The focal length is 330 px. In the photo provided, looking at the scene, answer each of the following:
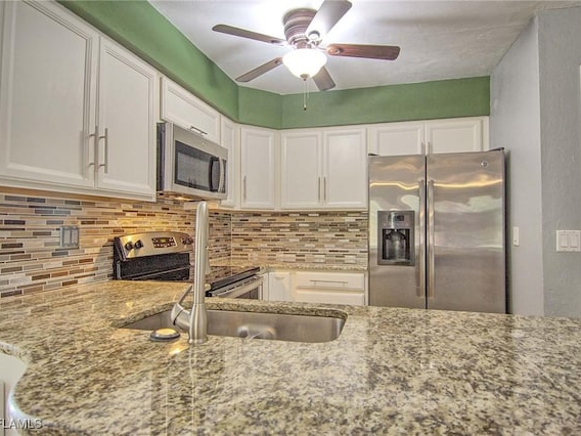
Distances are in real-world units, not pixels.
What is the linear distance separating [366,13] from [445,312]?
5.56 ft

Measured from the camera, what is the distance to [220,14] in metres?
1.94

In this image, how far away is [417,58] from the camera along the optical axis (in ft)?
8.07

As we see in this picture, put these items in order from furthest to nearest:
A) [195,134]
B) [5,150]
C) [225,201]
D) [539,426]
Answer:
[225,201] → [195,134] → [5,150] → [539,426]

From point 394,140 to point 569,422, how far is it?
8.68 ft

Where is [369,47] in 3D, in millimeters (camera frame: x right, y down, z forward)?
(432, -926, 1803)

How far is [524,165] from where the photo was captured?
2030 millimetres

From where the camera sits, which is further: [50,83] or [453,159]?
[453,159]

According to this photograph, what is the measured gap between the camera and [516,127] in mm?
2152

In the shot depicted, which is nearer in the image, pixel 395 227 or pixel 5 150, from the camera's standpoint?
pixel 5 150

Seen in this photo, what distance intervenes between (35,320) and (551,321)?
159 centimetres

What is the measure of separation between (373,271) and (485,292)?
0.75 m

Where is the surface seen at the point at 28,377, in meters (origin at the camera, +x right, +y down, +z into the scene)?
(-0.49, 0.30, 0.64)

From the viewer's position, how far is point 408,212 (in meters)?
2.40

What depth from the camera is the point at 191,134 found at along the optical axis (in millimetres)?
2076

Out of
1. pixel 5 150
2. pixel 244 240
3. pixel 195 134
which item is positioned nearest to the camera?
pixel 5 150

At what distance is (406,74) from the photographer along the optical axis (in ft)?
8.93

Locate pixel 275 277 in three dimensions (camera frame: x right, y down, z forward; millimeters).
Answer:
(-126, 517, 2891)

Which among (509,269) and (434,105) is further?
(434,105)

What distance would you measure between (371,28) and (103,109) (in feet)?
5.29

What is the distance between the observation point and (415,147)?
2829 mm

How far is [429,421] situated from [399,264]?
2.02 metres

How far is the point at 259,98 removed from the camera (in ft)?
10.0
